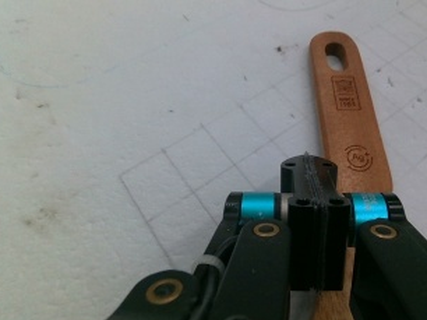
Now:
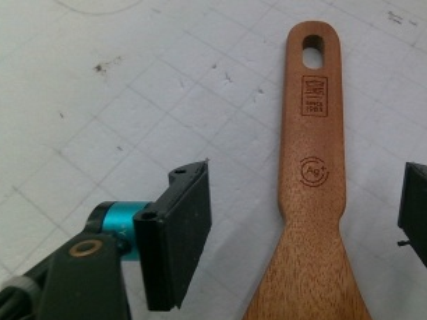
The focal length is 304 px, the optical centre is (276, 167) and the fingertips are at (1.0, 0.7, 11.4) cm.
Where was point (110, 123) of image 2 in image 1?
[286, 94]
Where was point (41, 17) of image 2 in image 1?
[235, 2]
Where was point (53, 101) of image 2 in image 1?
[239, 66]
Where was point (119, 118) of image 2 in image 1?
[293, 91]
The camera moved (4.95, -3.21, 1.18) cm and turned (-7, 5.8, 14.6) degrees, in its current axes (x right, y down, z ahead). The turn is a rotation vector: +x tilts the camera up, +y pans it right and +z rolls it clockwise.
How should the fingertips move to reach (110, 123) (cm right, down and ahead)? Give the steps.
Same point in image 1: (286, 94)
Lens distortion: small
Corrected for the turn = (286, 94) rotated by (7, -5.8, -14.6) degrees = (231, 57)
Parallax in x = 231 - 110 = 121 px
Pixels from centre = 231 - 276 = -45 px
Depth = (focal length * move right - pixels from centre * move ahead) / parallax = (304 * 4.95 - (-45) * 1.18) / 121 = (1504.8 - (-53.1)) / 121 = 1557.9 / 121 = 12.9 cm
Right of the camera = (x - centre x) * depth / focal length = (110 - 276) * 12.9 / 304 = -7.0 cm
Down from the camera = (y - centre y) * depth / focal length = (123 - 167) * 12.9 / 304 = -1.9 cm
Offset = (right, down, depth) - fingertips = (-7.0, -1.9, 12.9) - (1.0, 0.7, 11.4) = (-8.0, -2.6, 1.5) cm
Would closing now pinch that exact spot? no
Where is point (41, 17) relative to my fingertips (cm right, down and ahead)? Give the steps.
Same point in image 1: (235, 2)
Lens distortion: small
Corrected for the turn = (235, 2) rotated by (7, -5.8, -14.6) degrees = (149, -33)
Parallax in x = 149 - 41 = 108 px
Pixels from centre = 149 - 276 = -127 px
Depth = (focal length * move right - pixels from centre * move ahead) / parallax = (304 * 4.95 - (-127) * 1.18) / 108 = (1504.8 - (-149.86)) / 108 = 1654.66 / 108 = 15.3 cm
Right of the camera ≈ -12.0 cm
Down from the camera ≈ -7.6 cm
Offset = (right, down, depth) - fingertips = (-12.0, -7.6, 15.3) - (1.0, 0.7, 11.4) = (-13.0, -8.3, 3.9) cm
Would closing now pinch that exact spot? no
